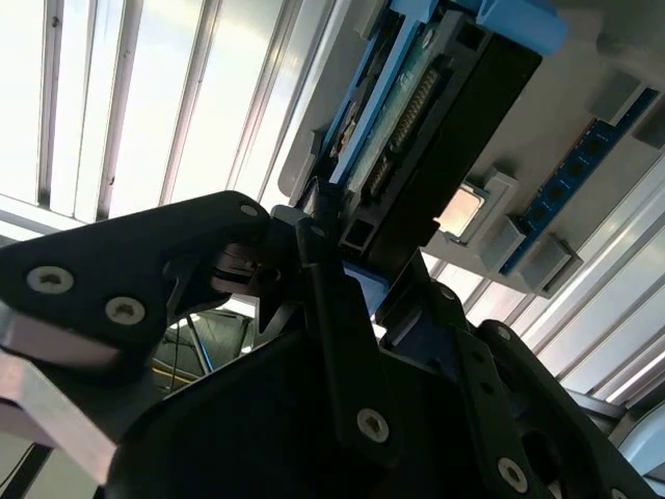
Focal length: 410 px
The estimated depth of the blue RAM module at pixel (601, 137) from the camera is 9.1 inches.
